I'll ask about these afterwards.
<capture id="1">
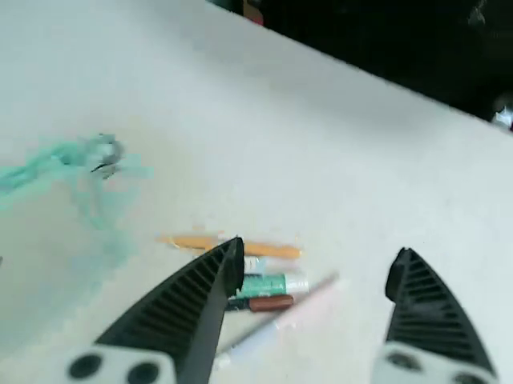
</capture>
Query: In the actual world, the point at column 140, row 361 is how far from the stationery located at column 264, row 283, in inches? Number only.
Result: 11.0
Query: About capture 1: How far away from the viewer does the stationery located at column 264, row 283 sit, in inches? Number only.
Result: 13.7
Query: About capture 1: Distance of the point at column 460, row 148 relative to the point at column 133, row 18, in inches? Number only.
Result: 17.0
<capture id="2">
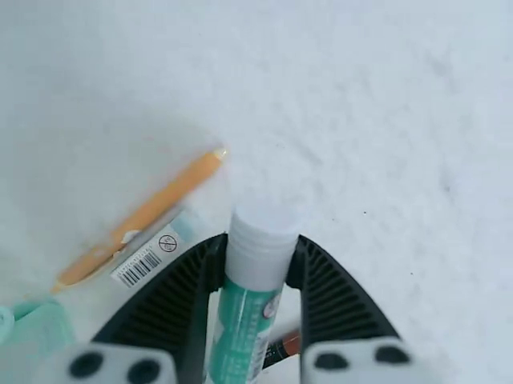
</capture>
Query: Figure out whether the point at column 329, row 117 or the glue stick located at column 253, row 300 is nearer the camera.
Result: glue stick located at column 253, row 300
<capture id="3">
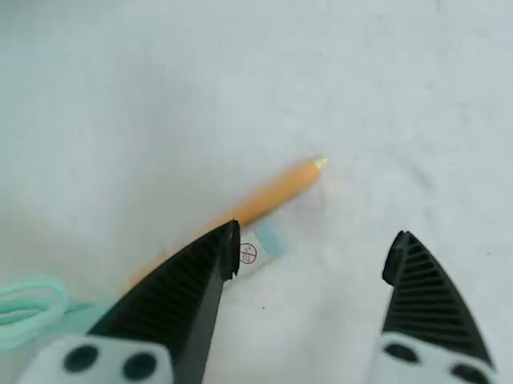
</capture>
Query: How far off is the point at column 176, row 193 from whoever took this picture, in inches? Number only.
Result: 8.6
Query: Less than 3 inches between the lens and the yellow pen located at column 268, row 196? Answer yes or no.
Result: no
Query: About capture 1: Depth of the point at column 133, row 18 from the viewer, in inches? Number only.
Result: 18.5
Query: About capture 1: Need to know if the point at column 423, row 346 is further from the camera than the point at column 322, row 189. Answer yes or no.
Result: no
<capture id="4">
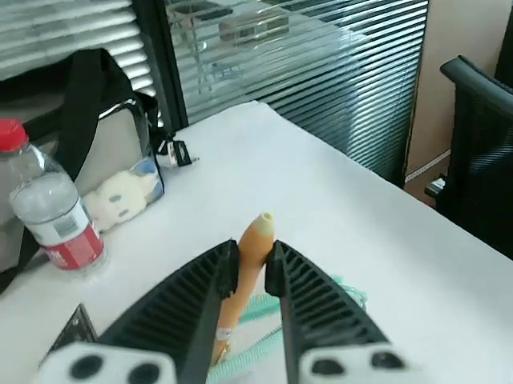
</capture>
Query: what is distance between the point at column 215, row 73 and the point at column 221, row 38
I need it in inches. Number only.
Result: 2.6
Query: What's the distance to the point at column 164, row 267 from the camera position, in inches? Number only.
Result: 18.0
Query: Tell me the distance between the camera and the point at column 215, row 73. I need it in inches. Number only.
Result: 28.5
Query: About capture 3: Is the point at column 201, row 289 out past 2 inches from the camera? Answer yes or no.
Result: yes
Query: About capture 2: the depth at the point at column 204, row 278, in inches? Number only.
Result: 4.4
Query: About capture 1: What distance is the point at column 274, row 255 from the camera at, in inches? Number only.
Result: 14.5
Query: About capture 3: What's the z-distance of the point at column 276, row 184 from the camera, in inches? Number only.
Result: 7.6
